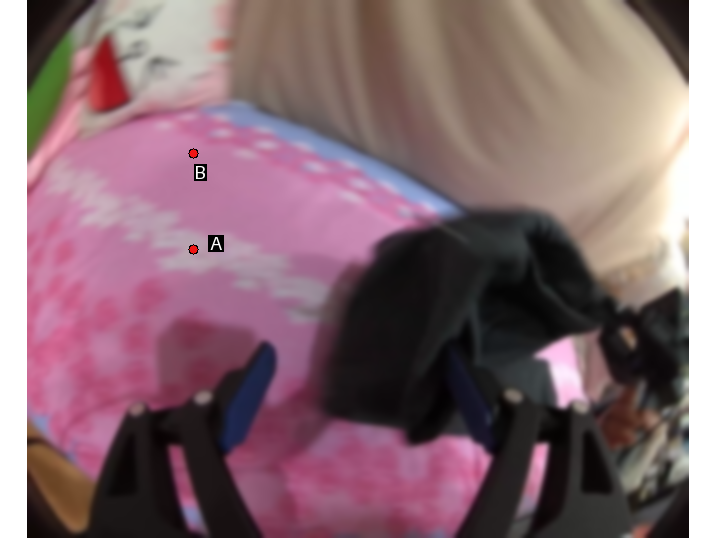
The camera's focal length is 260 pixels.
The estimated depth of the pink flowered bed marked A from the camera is 0.225m.
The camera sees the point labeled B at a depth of 0.299m.
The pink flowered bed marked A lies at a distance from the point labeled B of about 0.197m.
